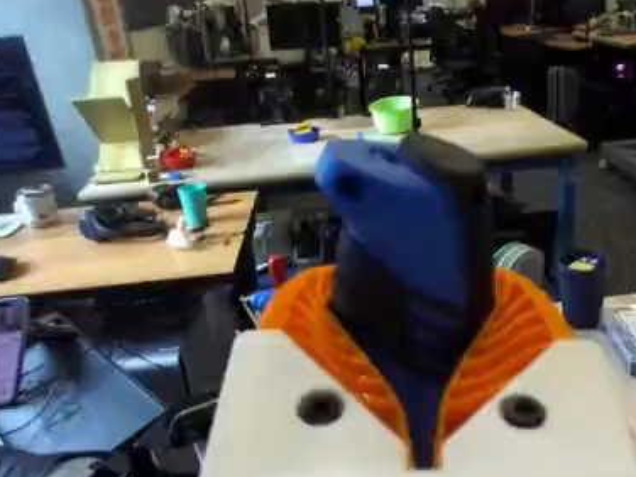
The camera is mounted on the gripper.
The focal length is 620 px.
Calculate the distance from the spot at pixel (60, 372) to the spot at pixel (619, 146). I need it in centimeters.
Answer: 382.8 cm
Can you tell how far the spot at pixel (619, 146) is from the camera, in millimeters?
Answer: 3851 mm
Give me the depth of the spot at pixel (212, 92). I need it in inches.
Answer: 163.7 in
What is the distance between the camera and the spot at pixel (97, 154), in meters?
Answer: 2.786 m
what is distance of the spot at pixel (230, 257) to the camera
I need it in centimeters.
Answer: 157.1 cm
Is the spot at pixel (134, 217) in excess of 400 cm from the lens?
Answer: No
